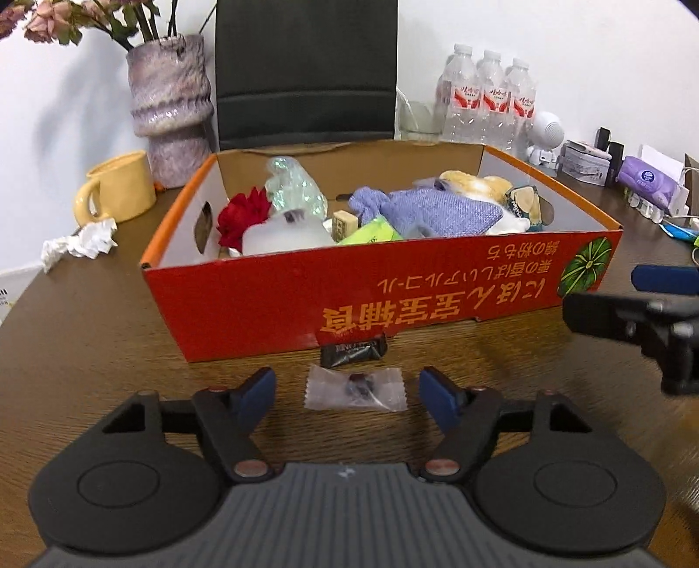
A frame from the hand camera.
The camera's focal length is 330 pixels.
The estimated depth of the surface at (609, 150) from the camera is 0.524 meters.
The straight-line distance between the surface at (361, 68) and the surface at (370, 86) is 0.029 meters.
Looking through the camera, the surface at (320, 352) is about 0.191 meters away.
